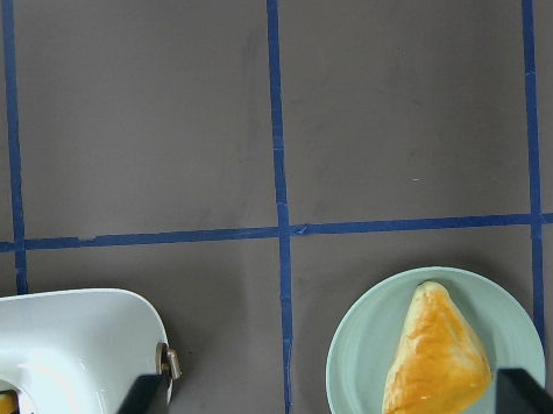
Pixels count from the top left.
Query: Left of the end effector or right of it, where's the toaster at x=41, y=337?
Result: left
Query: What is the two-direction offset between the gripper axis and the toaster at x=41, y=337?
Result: left 176 millimeters / down 60 millimeters
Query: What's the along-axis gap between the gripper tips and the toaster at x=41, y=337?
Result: approximately 193 millimeters
